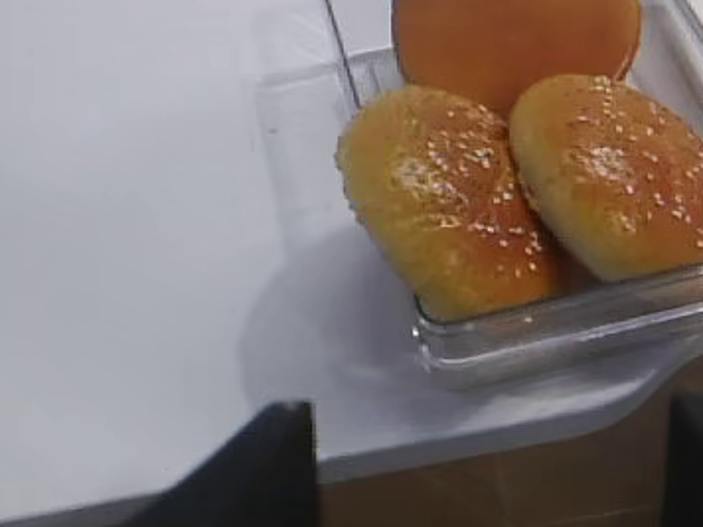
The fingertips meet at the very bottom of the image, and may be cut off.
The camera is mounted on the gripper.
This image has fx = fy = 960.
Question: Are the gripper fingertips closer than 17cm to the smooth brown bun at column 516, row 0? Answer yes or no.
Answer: No

